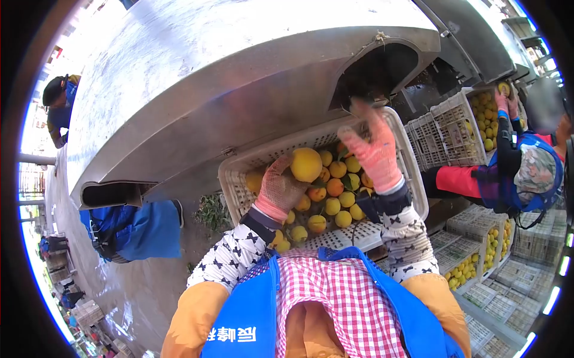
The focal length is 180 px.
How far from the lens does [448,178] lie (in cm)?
69.9

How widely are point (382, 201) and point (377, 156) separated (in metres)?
0.089

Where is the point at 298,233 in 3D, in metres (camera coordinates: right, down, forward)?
(-0.004, 0.186, 0.647)

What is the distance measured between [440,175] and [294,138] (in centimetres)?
79.9

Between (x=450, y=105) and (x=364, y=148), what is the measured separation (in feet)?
2.399

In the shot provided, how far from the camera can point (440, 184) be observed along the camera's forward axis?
752 millimetres

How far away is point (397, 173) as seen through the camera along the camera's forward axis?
283 millimetres

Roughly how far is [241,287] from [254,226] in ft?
0.429

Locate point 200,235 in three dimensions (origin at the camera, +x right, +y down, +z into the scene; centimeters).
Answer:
(-88.6, 47.5, 141.9)

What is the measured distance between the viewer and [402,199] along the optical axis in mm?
276

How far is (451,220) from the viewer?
1.243 meters

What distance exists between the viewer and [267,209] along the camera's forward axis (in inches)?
12.72

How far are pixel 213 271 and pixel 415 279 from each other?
347 mm

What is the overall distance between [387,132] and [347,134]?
67 mm

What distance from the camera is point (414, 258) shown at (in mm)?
280

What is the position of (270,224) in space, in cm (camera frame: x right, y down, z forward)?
(-5.5, 7.9, 33.2)

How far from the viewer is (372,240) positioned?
458mm

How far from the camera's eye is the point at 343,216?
65.8 cm
